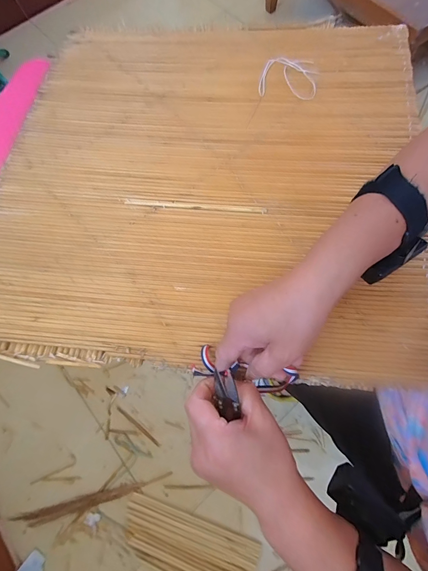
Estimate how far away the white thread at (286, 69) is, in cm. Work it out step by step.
Endpoints: (258, 85), (317, 86)
Real size ≈ 8.5 cm
Apparent size = √((317 − 258)² + (86 − 85)²) = 59 px
Focal length ≈ 310 px
Distance = focal length × real size ÷ apparent size = 310 × 8.5 ÷ 59 = 44.7 cm
